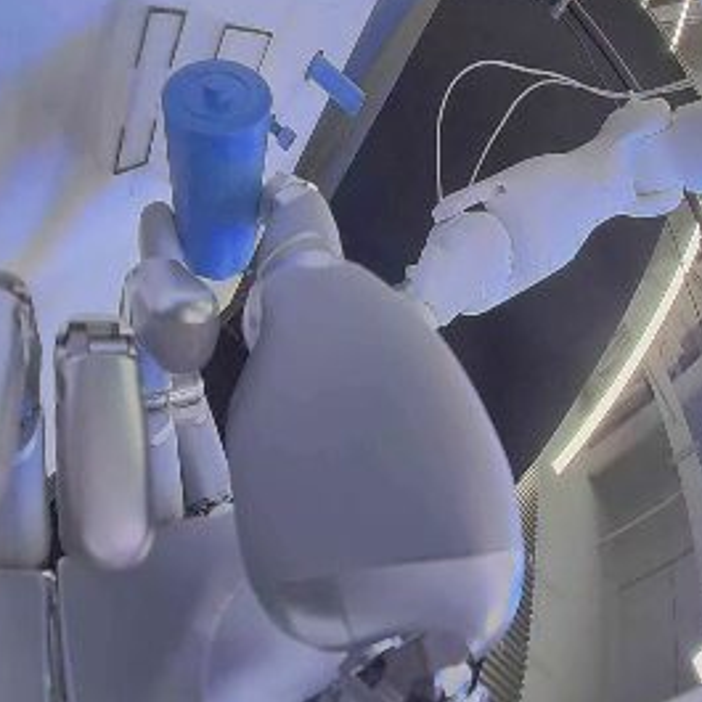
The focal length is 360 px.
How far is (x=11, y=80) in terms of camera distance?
0.181 feet

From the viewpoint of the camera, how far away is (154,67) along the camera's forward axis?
9.7cm

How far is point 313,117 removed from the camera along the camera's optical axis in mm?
315

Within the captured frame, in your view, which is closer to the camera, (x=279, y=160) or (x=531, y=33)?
(x=279, y=160)

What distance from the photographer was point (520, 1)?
531 mm

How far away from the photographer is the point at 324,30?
0.730 feet

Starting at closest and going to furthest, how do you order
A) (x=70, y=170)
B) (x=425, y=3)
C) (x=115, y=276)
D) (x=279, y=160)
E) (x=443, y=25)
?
(x=70, y=170), (x=115, y=276), (x=279, y=160), (x=425, y=3), (x=443, y=25)

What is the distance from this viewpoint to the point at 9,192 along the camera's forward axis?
2.95 inches

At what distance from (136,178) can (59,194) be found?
46 millimetres

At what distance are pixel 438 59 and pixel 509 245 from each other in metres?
0.443

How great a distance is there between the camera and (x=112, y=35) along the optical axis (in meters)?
0.080

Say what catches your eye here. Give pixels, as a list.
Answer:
- short blue plastic cylinder [221, 165]

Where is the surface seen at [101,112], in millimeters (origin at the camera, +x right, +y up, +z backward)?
(-88, 71, -96)

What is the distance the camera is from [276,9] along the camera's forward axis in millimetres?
156

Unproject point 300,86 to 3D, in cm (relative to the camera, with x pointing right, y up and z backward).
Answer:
(-3.1, 16.2, -24.4)

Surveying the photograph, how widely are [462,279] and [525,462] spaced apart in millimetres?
978

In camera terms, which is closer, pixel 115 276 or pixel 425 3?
pixel 115 276

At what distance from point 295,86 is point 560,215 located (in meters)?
0.308
